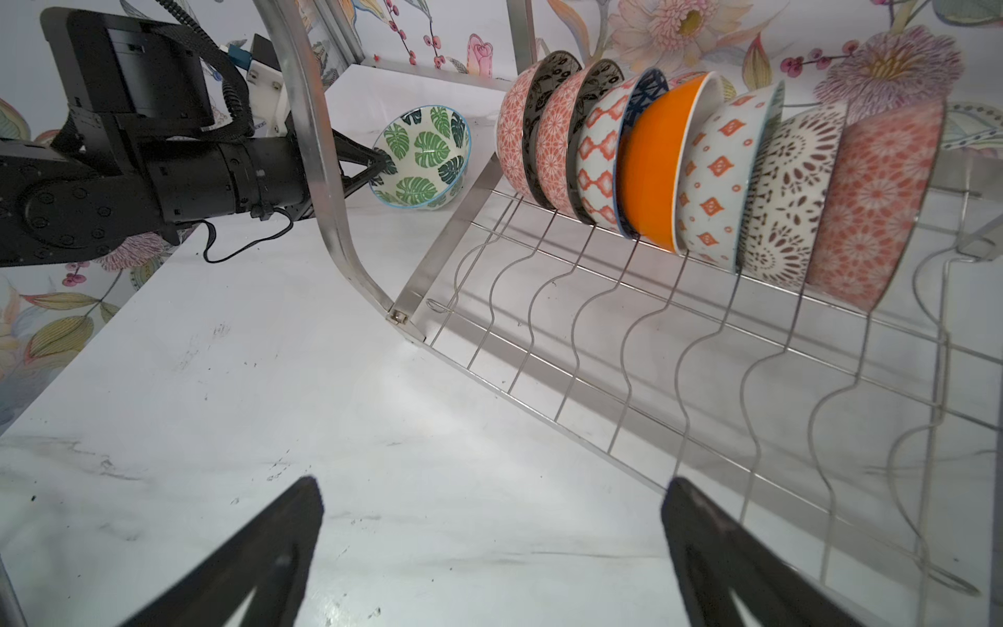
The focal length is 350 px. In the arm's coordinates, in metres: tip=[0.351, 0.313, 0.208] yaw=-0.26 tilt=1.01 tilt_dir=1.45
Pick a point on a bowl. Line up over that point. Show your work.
Bowl: pixel (423, 142)
Spot straight below the gripper: (546, 515)
Offset right in the picture ≈ -0.118 m
Offset up in the picture ≈ 0.361 m
Picture right, in the arm's axes = (cos(yaw), sin(yaw)) = (cos(-0.26), sin(-0.26)) = (0.966, -0.257)
Picture up, in the arm's axes = (-sin(yaw), cos(yaw)) = (0.257, 0.966)
Move = offset right × picture right + offset up × picture up = -0.118 × (0.966, -0.257) + 0.361 × (0.257, 0.966) = (-0.021, 0.379) m
Target = tip + move = (0.351, 0.313) + (-0.021, 0.379) = (0.330, 0.692) m
Distance to move = √((-0.021)² + 0.379²) = 0.380 m
Lined up to begin with (within 0.02 m)? 0.380 ≥ 0.02, so no
